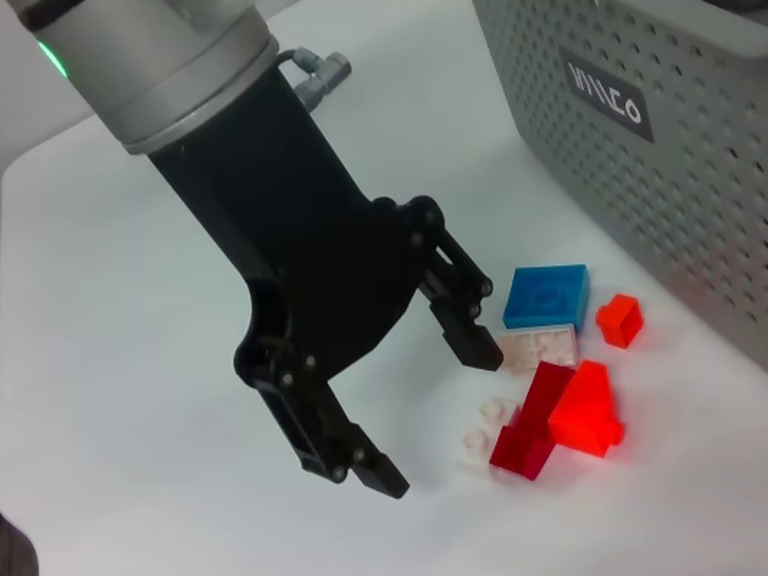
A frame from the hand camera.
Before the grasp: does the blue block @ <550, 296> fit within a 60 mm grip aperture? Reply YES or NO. YES
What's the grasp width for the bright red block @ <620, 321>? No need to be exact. 18 mm
